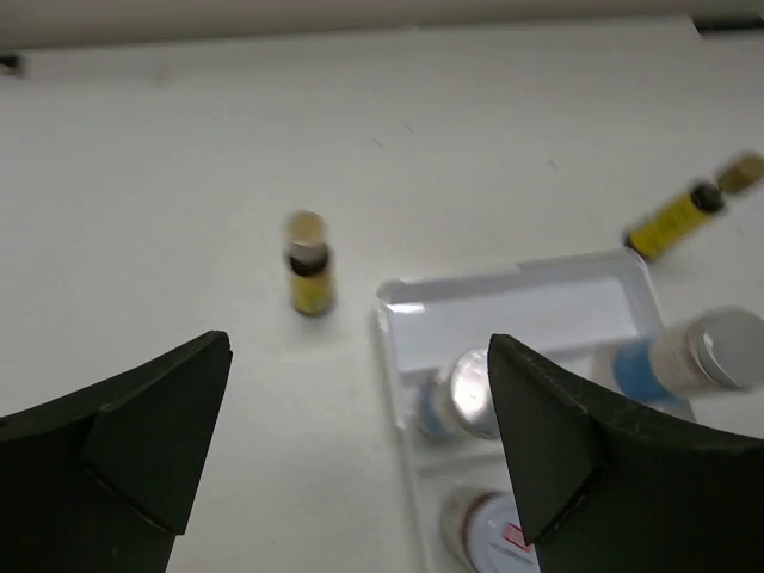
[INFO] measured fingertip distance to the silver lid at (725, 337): 0.313 m
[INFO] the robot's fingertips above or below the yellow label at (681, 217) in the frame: below
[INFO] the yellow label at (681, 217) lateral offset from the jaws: right 0.309 m
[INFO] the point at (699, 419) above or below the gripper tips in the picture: below
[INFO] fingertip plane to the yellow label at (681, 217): 0.268 m
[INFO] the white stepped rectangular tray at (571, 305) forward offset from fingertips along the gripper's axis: 0.218 m
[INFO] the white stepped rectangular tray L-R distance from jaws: right 0.211 m
